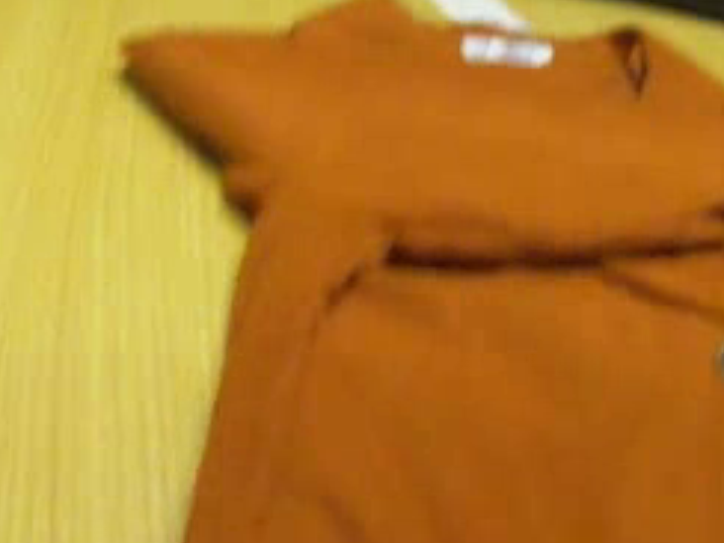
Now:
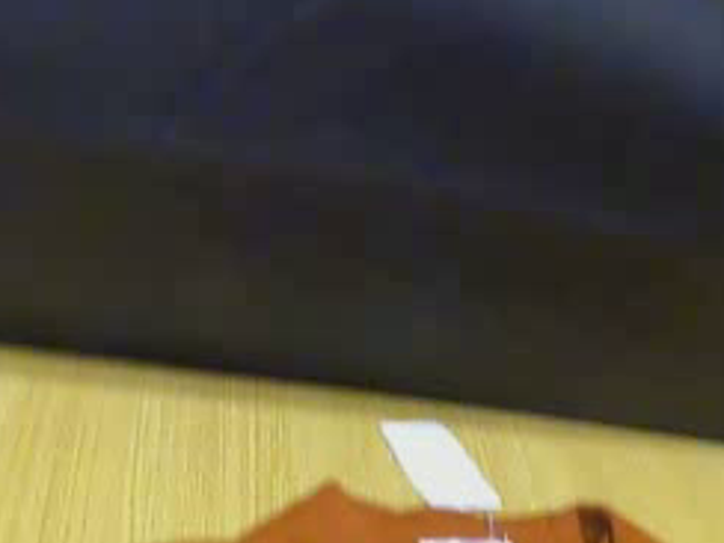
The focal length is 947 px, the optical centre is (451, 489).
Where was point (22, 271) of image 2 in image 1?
out of view
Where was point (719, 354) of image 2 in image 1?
out of view
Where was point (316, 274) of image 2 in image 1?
out of view
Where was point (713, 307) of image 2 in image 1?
out of view
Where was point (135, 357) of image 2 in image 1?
out of view
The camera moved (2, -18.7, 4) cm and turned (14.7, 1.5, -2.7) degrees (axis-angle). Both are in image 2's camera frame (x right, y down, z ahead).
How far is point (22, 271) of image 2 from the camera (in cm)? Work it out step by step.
In image 1: out of view, so can't triangulate
Estimated depth ~ 49.7 cm
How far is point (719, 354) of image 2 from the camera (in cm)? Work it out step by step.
In image 1: out of view, so can't triangulate
Estimated depth ~ 62.3 cm
